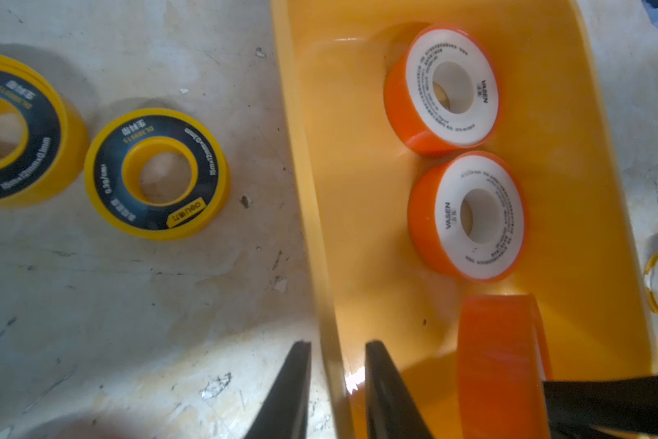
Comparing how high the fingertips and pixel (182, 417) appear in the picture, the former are higher.
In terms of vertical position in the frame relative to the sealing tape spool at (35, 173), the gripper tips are further down.
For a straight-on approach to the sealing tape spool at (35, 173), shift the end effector 12.3 cm to the left and 4.7 cm up.
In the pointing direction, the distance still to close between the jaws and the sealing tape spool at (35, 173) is 4.0 cm.
